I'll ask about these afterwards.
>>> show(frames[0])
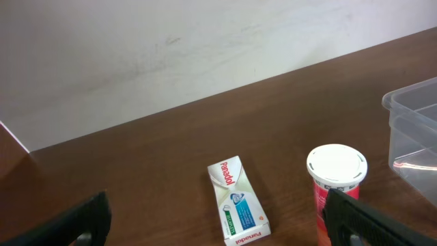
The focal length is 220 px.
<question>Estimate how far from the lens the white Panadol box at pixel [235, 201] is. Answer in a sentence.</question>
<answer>Relative to the camera, the white Panadol box at pixel [235, 201] sits at a depth of 27.1 cm.</answer>
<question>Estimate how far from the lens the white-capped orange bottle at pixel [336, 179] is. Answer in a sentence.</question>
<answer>The estimated depth of the white-capped orange bottle at pixel [336, 179] from the camera is 13.6 cm.</answer>
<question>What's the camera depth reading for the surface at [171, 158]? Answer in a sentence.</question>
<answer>The estimated depth of the surface at [171, 158] from the camera is 43.3 cm.</answer>
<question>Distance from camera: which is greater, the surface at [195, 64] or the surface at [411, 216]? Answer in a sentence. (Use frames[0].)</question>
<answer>For the surface at [195, 64] versus the surface at [411, 216], the deeper object is the surface at [195, 64].</answer>
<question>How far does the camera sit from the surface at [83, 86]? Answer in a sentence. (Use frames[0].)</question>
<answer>The range from the camera to the surface at [83, 86] is 58.1 cm.</answer>
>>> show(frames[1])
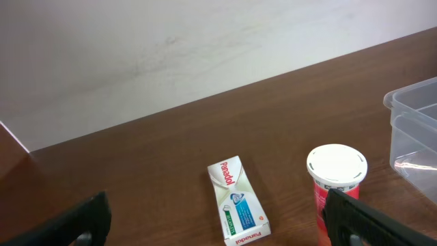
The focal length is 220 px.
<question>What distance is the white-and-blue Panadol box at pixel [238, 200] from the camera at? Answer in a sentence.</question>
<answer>The white-and-blue Panadol box at pixel [238, 200] is at a depth of 26.9 cm.</answer>
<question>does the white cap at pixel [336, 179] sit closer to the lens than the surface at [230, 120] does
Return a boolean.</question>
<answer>True</answer>
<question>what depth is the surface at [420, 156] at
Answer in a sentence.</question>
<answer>As far as I can tell, the surface at [420, 156] is 22.9 cm from the camera.</answer>
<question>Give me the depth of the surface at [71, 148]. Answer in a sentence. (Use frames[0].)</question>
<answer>The surface at [71, 148] lies at roughly 59.6 cm from the camera.</answer>
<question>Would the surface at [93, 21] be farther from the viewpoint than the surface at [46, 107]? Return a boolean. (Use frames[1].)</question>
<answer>False</answer>
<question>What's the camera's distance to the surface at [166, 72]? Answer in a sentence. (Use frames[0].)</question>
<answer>Relative to the camera, the surface at [166, 72] sits at a depth of 58.7 cm.</answer>
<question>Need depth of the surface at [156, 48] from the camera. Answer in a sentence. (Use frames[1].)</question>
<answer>Seen from the camera, the surface at [156, 48] lies at a depth of 55.4 cm.</answer>
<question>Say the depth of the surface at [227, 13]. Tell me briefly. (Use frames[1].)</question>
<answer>The depth of the surface at [227, 13] is 53.5 cm.</answer>
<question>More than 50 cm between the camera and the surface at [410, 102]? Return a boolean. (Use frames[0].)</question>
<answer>False</answer>
